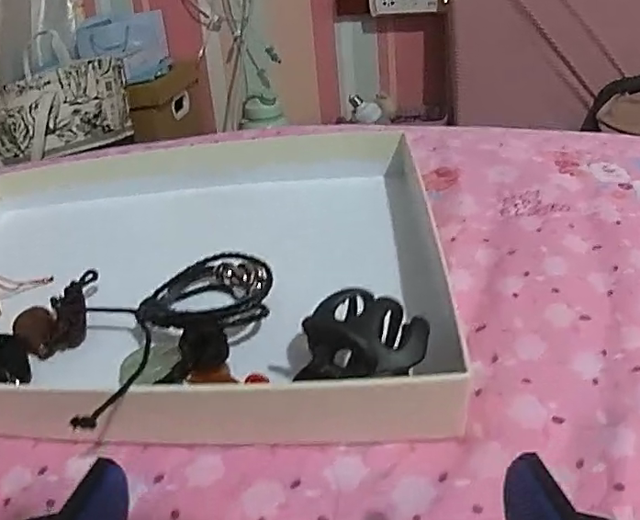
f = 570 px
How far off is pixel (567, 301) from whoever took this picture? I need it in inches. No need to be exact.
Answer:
Around 10 in.
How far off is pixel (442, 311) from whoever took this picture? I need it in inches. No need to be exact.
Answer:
Around 9 in.
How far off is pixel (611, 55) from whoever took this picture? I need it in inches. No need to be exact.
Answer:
Around 41 in.
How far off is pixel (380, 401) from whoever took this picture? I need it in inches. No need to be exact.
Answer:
Around 7 in.
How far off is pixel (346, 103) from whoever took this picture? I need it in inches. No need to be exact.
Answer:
Around 49 in.
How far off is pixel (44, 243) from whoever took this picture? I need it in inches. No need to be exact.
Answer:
Around 14 in.
